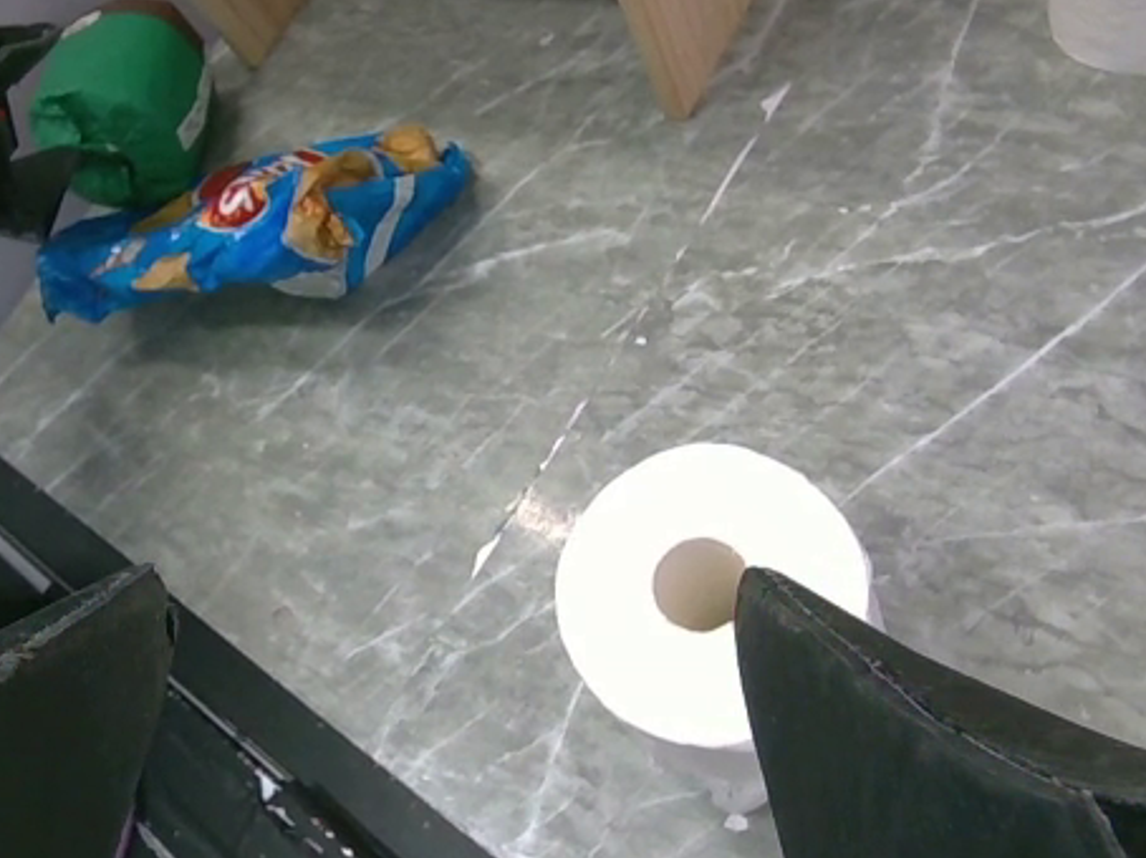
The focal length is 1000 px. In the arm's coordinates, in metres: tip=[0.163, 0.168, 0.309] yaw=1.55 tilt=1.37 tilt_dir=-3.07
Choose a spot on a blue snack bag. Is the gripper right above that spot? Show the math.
Blue snack bag: at (304, 220)
Where the gripper would land: (807, 833)
Gap right in the picture ≈ -0.195 m
Gap up in the picture ≈ 0.301 m
Picture right, in the arm's axes = (cos(yaw), sin(yaw)) = (cos(1.55), sin(1.55)) = (0.021, 1.000)
Picture up, in the arm's axes = (-sin(yaw), cos(yaw)) = (-1.000, 0.021)
Move = gap right × picture right + gap up × picture up = -0.195 × (0.021, 1.000) + 0.301 × (-1.000, 0.021) = (-0.305, -0.189) m
Goal = tip + move = (0.163, 0.168) + (-0.305, -0.189) = (-0.142, -0.021) m
Distance to move = √((-0.305)² + (-0.189)²) = 0.359 m
Lined up (within 0.02 m)? 0.359 ≥ 0.02, so no
